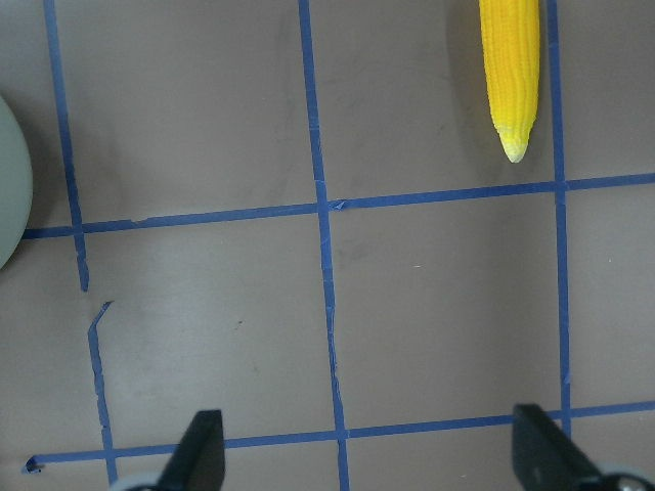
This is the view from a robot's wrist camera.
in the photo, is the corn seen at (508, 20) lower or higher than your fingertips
Higher
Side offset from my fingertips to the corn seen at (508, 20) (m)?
Right 0.140 m
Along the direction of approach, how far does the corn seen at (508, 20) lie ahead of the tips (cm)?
27.7 cm
